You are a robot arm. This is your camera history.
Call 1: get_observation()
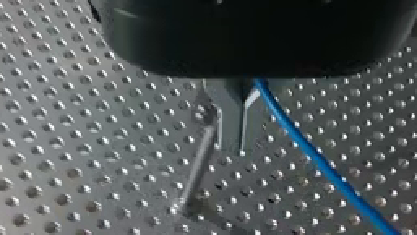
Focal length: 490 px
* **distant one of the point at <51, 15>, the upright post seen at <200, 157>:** The point at <51, 15>.
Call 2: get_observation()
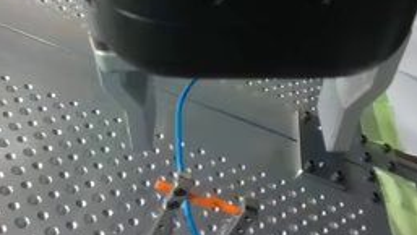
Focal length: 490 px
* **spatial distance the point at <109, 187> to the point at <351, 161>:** 0.269 metres.
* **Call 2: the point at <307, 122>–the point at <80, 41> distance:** 0.253 metres.
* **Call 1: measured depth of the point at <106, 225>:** 0.322 metres.
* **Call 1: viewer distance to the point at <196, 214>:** 0.338 metres.
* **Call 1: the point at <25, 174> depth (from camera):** 0.332 metres.
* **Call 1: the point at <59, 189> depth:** 0.330 metres.
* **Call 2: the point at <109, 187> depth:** 0.373 metres.
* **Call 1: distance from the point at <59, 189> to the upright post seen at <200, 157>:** 0.107 metres.
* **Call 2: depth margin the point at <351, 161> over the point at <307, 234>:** 0.105 metres.
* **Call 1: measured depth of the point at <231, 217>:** 0.341 metres.
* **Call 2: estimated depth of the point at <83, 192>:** 0.361 metres.
